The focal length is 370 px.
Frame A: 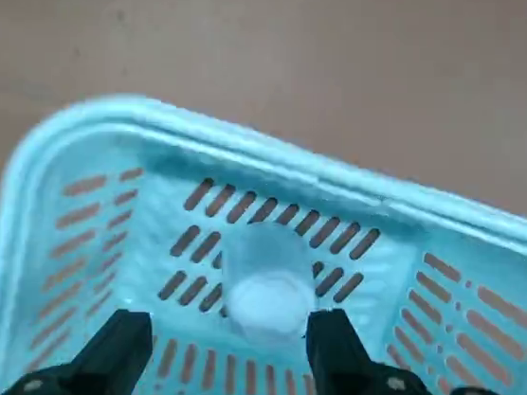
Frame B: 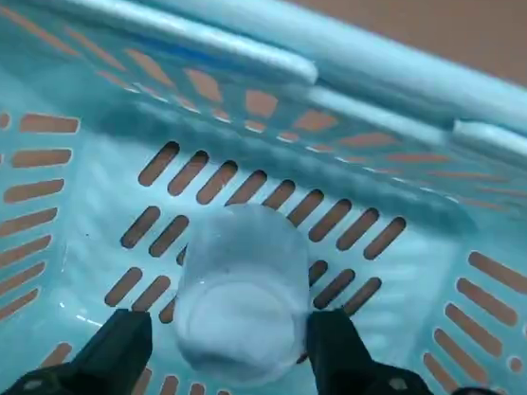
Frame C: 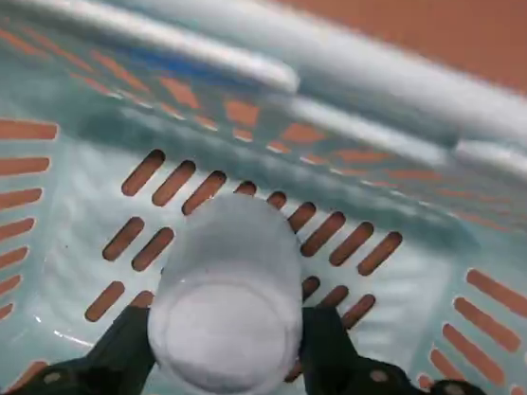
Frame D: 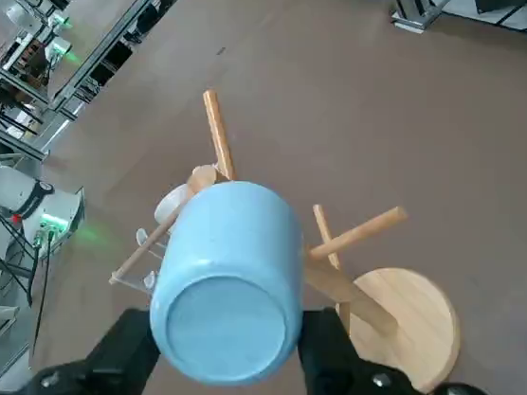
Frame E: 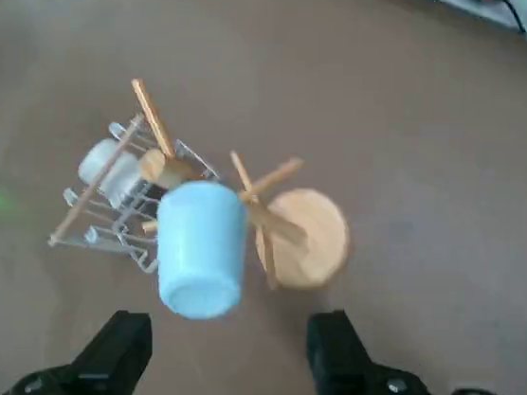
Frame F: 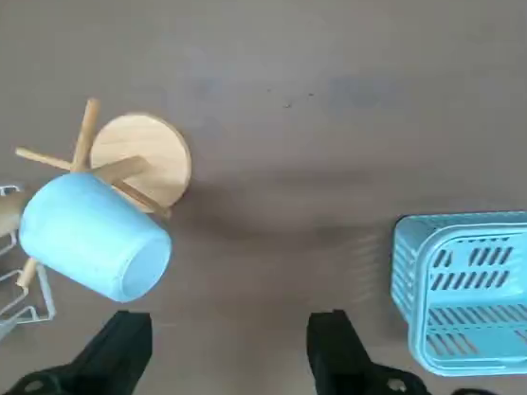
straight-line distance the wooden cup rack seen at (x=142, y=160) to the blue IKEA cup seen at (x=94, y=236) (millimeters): 306
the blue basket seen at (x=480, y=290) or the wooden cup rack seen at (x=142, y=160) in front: wooden cup rack
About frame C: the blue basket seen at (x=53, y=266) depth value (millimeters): 213
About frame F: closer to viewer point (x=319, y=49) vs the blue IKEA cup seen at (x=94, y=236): blue IKEA cup seen at (x=94, y=236)
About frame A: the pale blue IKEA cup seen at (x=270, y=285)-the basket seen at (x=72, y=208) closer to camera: basket
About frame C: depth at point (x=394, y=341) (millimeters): 228
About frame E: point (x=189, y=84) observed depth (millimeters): 760
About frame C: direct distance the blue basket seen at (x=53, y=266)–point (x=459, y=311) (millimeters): 236
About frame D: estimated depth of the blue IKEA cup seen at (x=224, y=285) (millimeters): 116
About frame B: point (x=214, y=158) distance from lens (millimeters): 219
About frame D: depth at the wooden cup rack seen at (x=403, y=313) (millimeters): 429
